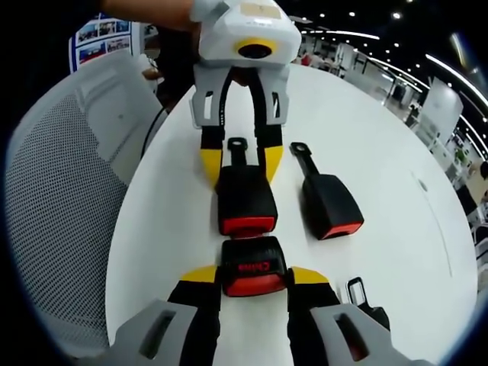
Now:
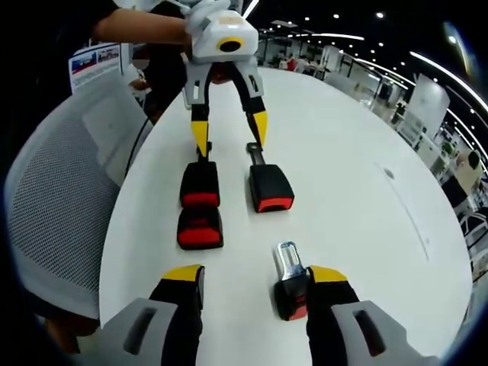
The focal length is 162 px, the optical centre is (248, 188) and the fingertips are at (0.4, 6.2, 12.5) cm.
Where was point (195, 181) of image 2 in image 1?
[240, 199]
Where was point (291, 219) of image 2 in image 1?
[354, 247]
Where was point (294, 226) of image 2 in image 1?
[358, 255]
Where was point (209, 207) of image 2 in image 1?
[263, 236]
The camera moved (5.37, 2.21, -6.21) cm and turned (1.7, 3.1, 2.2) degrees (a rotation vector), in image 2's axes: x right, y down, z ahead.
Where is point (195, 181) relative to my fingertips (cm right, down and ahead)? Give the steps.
Match in image 1: (240, 199)
Lens distortion: small
Corrected for the turn = (240, 199) rotated by (-1.7, -3.1, -2.2) degrees = (232, 204)
Shift in x = 232 − 195 = 37 px
Pixels from centre = 232 − 248 = -16 px
Depth = (focal length × move right − pixels from centre × move ahead) ÷ shift = (162 × 5.37 − (-16) × (-6.21)) ÷ 37 = (869.94 − 99.36) ÷ 37 = 770.58 ÷ 37 = 20.8 cm
Right of the camera ≈ -7.1 cm
Down from the camera ≈ -1.1 cm
Offset = (right, down, depth) − fingertips = (-7.1, -1.1, 20.8) − (0.4, 6.2, 12.5) = (-7.5, -7.3, 8.3) cm
If I closed now, would that point be between the fingertips? no
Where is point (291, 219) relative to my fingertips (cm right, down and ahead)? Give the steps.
Match in image 1: (354, 247)
Lens distortion: too large to triangulate
Depth by eye ≈ 21.3 cm
Right of the camera ≈ 5.8 cm
Down from the camera ≈ 4.2 cm
Offset = (right, down, depth) − fingertips = (5.8, 4.2, 21.3) − (0.4, 6.2, 12.5) = (5.4, -2.0, 8.8) cm
If I closed now, would that point be between the fingertips? no
